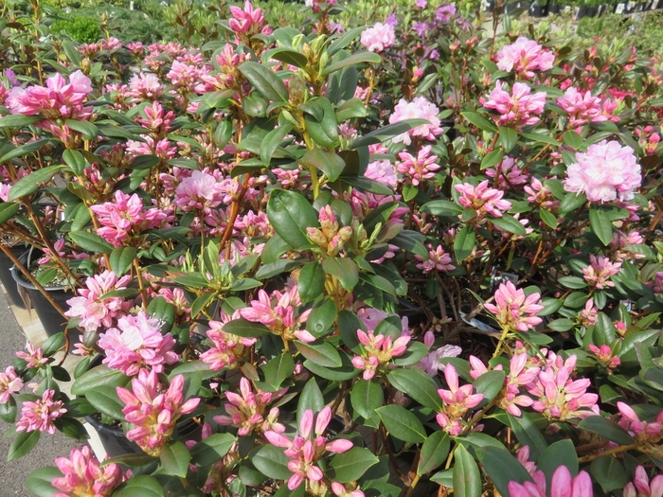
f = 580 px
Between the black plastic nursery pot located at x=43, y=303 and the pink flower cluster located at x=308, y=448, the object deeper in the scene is the black plastic nursery pot.
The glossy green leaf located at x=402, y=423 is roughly 2.8 centimetres across.
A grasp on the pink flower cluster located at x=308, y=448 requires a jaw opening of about 7.0 centimetres.
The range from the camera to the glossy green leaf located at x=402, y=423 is 54.0 centimetres.
